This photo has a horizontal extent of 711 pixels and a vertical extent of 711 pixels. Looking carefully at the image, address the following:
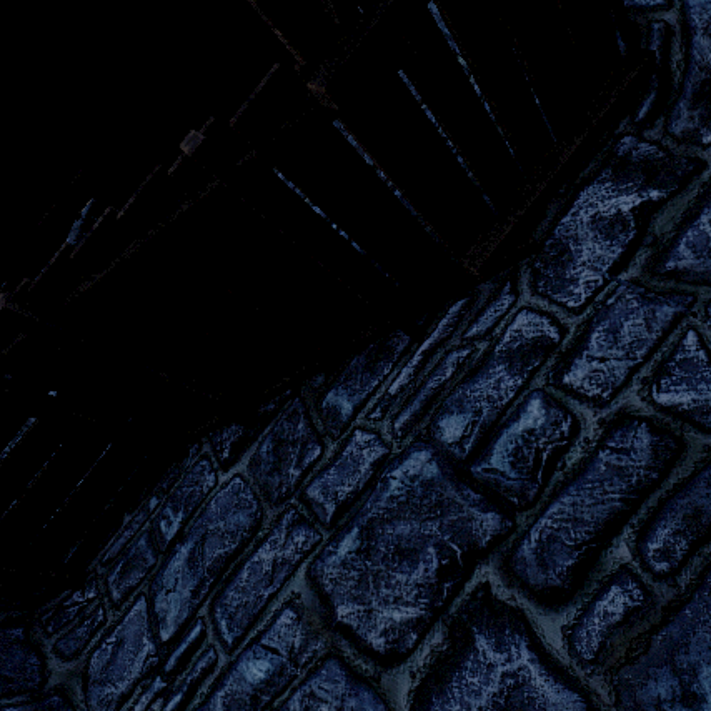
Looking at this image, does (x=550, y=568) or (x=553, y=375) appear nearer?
(x=550, y=568)

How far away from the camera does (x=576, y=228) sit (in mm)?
3056

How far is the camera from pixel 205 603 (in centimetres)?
364

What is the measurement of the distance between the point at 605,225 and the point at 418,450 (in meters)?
1.69

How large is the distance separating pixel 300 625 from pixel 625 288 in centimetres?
261

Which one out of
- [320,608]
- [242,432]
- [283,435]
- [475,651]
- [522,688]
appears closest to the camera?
[522,688]

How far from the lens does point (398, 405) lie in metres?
3.33

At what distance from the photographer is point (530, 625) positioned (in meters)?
2.34

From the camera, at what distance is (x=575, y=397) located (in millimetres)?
2639

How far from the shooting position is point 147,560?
4219 mm

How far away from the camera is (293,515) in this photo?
349 centimetres

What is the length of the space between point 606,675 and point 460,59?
14.2 feet

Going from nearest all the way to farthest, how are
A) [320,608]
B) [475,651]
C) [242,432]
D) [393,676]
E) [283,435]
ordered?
[475,651] → [393,676] → [320,608] → [283,435] → [242,432]

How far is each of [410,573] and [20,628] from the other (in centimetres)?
356

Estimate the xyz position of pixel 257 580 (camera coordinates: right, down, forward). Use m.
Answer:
(-0.60, 1.42, 3.45)

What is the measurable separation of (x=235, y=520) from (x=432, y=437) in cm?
161

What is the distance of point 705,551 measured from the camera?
2.04 meters

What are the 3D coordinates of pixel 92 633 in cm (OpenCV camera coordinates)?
(-197, 211, 425)

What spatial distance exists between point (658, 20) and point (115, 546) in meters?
5.23

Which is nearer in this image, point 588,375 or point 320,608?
point 588,375

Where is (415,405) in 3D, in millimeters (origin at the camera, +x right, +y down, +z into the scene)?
(384, 309, 3253)

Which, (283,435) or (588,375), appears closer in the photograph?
(588,375)

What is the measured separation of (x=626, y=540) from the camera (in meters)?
2.23
